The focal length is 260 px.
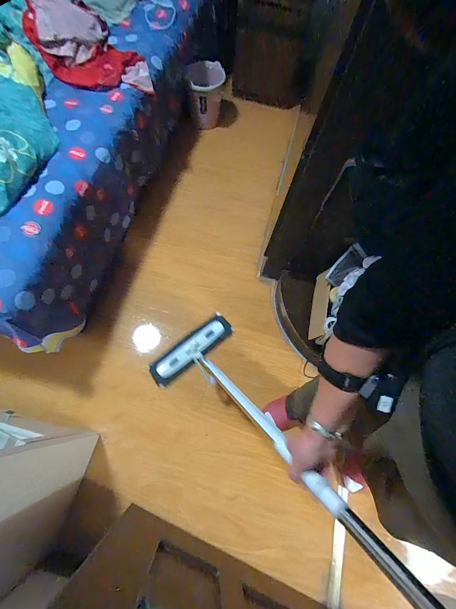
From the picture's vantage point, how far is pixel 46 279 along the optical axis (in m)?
0.865

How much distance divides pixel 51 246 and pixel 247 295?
824 millimetres

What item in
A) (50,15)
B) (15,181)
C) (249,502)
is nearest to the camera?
(15,181)

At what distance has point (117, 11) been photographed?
1.424 metres

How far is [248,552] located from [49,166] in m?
1.495

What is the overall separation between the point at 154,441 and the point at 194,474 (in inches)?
7.96

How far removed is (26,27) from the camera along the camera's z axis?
104.0 cm

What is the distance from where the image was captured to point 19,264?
2.654ft

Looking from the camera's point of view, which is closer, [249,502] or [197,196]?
[249,502]

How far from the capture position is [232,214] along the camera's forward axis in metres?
1.366

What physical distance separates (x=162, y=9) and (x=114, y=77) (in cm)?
41.3

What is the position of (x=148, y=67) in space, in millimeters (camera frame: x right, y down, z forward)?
(-321, -956, 1118)

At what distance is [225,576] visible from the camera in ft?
2.676

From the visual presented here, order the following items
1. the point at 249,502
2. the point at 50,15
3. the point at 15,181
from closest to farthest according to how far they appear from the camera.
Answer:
the point at 15,181, the point at 249,502, the point at 50,15

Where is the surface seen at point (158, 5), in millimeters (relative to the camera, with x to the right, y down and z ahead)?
(-300, -1279, 1205)

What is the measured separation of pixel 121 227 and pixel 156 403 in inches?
30.31

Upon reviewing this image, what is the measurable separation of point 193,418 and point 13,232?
89.1cm

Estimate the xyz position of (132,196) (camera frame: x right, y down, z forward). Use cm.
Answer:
(-41.7, -46.3, 116.6)

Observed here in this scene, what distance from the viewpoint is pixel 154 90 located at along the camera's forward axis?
3.776ft

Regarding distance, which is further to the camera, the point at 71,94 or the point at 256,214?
the point at 256,214

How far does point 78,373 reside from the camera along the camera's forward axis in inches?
44.06

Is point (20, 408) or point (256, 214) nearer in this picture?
point (20, 408)

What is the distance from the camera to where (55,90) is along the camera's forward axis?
1.043 meters
